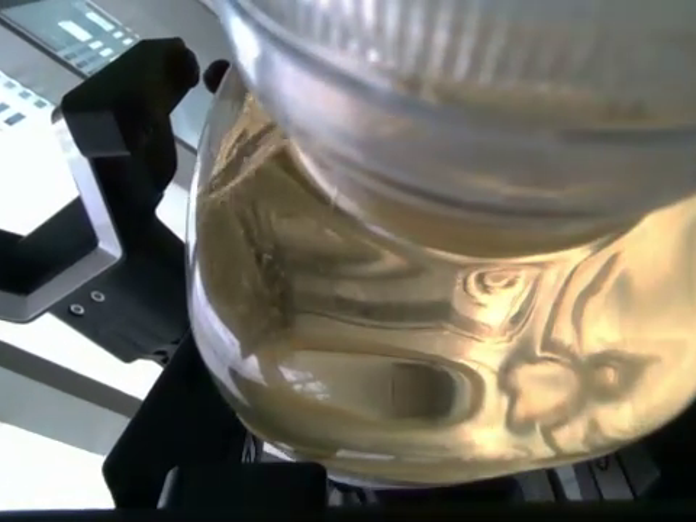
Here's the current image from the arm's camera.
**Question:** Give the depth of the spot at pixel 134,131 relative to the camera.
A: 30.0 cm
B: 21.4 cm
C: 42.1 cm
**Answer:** B

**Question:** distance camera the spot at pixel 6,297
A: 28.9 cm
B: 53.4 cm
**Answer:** A

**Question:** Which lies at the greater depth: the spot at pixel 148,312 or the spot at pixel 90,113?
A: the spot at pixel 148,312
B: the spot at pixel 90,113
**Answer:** A

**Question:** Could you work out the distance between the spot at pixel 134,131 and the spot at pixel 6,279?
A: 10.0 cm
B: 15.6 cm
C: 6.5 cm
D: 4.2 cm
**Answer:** B

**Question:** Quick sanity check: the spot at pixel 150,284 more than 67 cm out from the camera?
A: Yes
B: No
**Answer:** B

